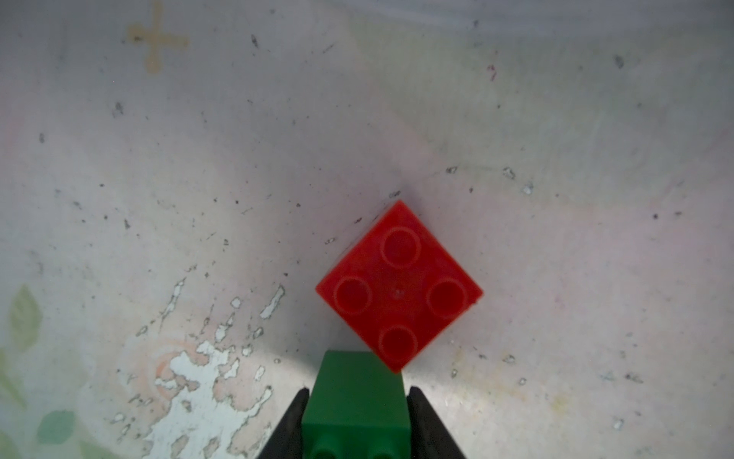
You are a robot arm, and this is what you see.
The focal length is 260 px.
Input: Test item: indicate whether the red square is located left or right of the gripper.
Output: right
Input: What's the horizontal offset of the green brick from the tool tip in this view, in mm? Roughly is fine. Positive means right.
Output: -1
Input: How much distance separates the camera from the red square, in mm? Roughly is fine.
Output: 67
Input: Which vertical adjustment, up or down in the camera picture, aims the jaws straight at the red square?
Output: up
